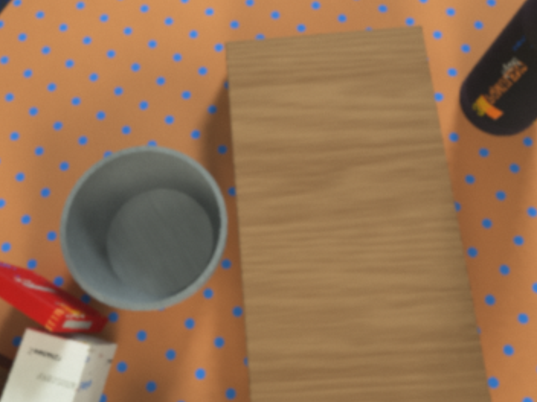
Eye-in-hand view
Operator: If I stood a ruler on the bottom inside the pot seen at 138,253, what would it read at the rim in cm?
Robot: 5.3
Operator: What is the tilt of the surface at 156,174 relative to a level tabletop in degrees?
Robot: 77
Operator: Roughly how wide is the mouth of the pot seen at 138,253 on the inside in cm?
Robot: 9.3
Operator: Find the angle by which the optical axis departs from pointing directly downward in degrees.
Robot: 15
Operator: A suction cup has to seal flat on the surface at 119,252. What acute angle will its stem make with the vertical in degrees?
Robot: 0
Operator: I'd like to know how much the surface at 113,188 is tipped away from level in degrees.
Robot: 78
